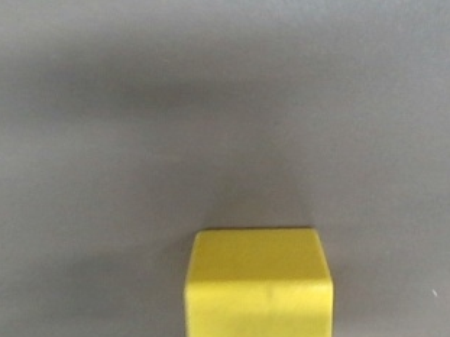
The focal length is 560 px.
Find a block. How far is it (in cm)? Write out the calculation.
Location: (258, 314)
Endpoints: (186, 318), (333, 315)
Size in pixels = sqrt((333 - 186)^2 + (318 - 315)^2) = 147 px
True size: about 5.0 cm
Distance from the camera = focal length * true size / size in pixels = 560 * 5.0 / 147 = 19.0 cm
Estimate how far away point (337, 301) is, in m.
0.24
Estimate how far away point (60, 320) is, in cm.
25.2
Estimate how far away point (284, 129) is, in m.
0.22
